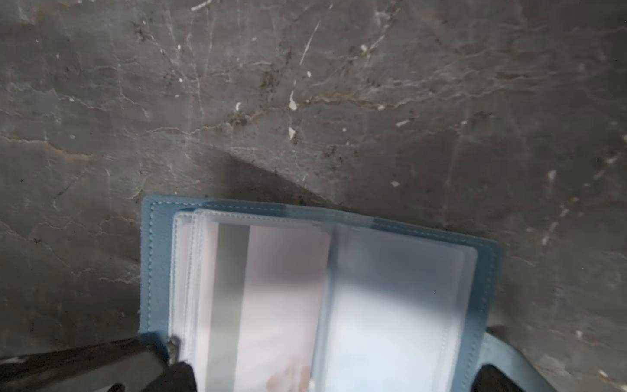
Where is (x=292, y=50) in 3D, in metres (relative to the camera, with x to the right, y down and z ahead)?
(-0.009, -0.063, 0.142)

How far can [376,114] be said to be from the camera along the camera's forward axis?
135mm

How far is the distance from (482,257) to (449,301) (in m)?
0.024

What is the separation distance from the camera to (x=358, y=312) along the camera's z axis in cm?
13.6

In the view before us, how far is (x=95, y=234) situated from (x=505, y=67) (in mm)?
229

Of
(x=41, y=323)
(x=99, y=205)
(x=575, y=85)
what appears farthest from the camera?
(x=41, y=323)

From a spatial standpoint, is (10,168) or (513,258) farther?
(10,168)

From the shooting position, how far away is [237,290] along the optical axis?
13.2 centimetres

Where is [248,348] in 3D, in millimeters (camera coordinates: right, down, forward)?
(-30, 68, 137)

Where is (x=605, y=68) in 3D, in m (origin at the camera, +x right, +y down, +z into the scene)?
(0.117, -0.048, 0.111)

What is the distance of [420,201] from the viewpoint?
0.133 m

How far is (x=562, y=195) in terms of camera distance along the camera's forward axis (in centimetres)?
11.8

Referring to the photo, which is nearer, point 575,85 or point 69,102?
point 575,85

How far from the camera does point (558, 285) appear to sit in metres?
0.121

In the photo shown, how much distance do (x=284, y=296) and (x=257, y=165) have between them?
62 millimetres

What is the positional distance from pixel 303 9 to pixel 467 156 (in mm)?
98

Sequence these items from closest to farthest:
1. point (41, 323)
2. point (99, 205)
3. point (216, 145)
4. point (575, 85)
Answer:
point (575, 85), point (216, 145), point (99, 205), point (41, 323)

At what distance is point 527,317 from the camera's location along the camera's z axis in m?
0.125

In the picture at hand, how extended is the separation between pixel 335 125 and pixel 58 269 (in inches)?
7.45

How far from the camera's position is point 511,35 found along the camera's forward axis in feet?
0.388

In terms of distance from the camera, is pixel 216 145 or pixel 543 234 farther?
pixel 216 145

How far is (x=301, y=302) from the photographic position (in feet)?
0.453

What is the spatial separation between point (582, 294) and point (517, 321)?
2.9cm
